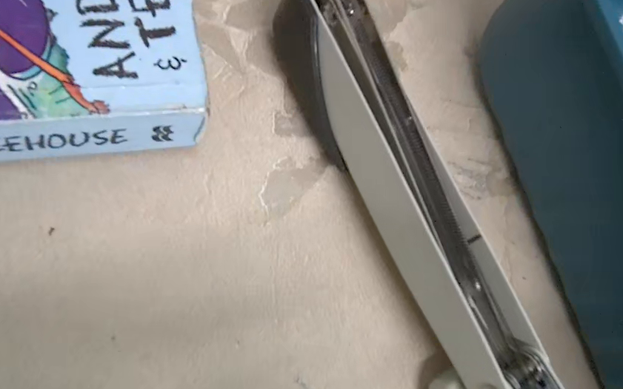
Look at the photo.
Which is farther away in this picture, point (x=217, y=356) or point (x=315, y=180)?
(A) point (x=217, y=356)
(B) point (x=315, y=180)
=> B
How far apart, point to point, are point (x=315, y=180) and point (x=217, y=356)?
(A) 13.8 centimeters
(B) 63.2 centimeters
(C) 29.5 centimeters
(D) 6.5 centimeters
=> D
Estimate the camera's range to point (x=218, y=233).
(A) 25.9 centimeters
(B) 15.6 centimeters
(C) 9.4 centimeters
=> B
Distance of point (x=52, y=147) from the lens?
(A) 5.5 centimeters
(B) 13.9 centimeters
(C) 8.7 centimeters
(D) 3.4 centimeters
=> B
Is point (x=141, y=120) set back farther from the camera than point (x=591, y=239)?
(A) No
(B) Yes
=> A
